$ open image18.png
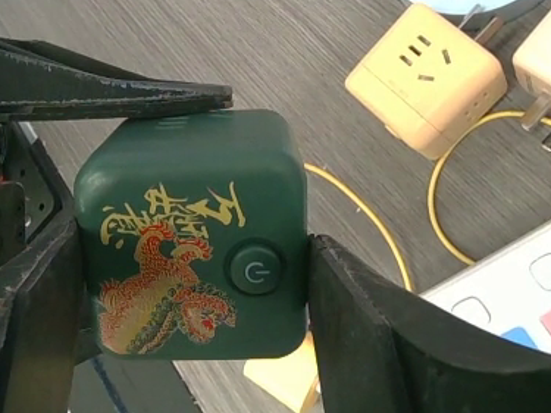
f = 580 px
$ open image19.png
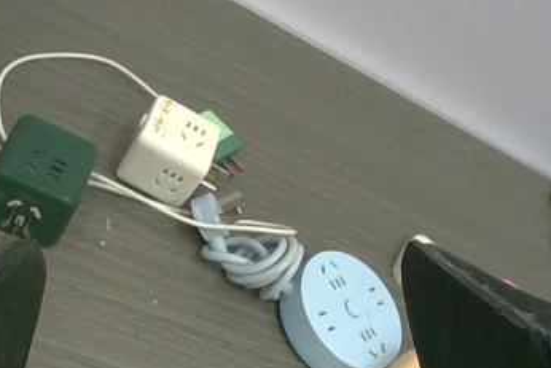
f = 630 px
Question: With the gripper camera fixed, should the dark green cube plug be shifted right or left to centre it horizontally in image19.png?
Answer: right

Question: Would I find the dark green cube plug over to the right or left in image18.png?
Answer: left

